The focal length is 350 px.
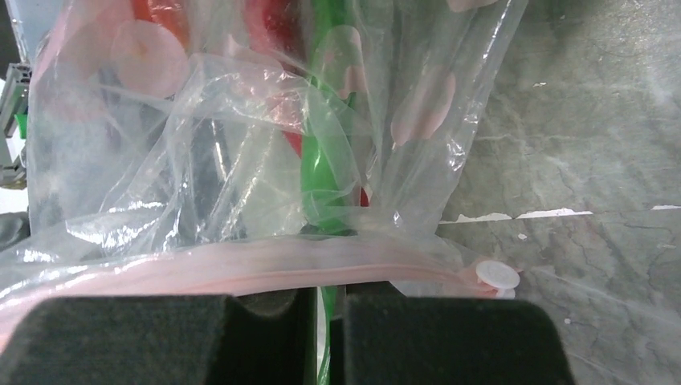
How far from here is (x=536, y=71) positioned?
0.416 feet

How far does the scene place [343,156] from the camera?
141 millimetres

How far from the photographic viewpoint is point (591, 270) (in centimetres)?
12.7

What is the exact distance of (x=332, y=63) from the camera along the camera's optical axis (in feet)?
0.490

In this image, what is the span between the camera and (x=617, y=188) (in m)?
0.118

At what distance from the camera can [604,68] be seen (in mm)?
115

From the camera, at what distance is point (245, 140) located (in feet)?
0.621

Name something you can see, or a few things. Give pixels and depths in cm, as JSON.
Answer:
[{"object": "long green pod", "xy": [321, 168], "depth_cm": 14.0}, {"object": "white slider", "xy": [498, 275], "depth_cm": 14.9}]

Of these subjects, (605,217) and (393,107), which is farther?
(393,107)

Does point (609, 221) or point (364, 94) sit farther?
point (364, 94)

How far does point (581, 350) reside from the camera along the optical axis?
134 mm

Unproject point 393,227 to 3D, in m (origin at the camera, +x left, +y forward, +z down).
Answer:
(-0.020, 0.153, 0.016)

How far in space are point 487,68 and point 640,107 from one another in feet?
0.171

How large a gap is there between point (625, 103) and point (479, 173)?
0.054m

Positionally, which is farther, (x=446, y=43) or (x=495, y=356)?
(x=446, y=43)

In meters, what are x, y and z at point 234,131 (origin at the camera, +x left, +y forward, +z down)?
(0.062, 0.192, -0.033)

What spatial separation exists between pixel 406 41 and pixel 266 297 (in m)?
0.128
